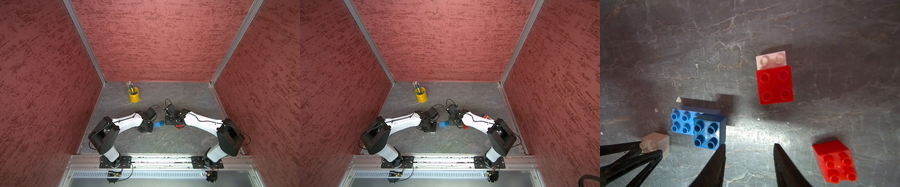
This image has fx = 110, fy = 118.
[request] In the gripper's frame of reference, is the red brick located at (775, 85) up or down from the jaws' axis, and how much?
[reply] Up: 4.9 centimetres
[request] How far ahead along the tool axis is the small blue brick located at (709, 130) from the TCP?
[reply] 2.2 centimetres
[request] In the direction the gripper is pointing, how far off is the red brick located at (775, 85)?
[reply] 2.7 centimetres
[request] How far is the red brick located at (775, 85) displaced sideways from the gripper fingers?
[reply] Right: 2.4 centimetres
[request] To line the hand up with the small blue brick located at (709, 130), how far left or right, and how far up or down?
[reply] Left: 4.3 centimetres and up: 0.2 centimetres
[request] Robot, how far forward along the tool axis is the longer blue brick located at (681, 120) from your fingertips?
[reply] 4.9 centimetres
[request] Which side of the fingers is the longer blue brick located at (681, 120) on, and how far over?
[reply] Left: 9.2 centimetres
